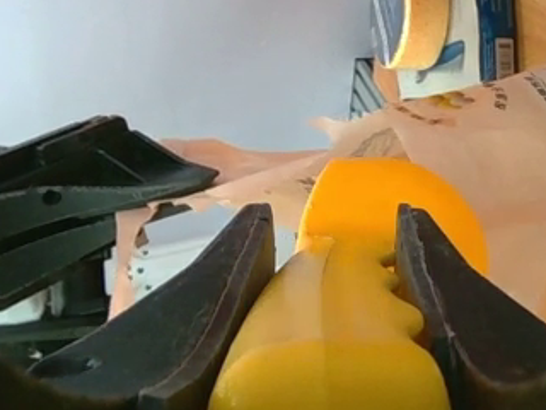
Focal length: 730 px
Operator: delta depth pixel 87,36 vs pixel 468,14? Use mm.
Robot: 328
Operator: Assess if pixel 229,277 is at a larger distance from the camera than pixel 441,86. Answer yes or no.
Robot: no
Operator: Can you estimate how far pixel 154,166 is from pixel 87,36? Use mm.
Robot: 560
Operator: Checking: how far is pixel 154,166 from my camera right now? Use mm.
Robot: 388
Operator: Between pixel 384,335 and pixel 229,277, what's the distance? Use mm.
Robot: 33
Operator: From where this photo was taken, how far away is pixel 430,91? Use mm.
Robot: 659
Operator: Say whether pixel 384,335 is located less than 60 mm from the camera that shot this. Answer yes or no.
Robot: no
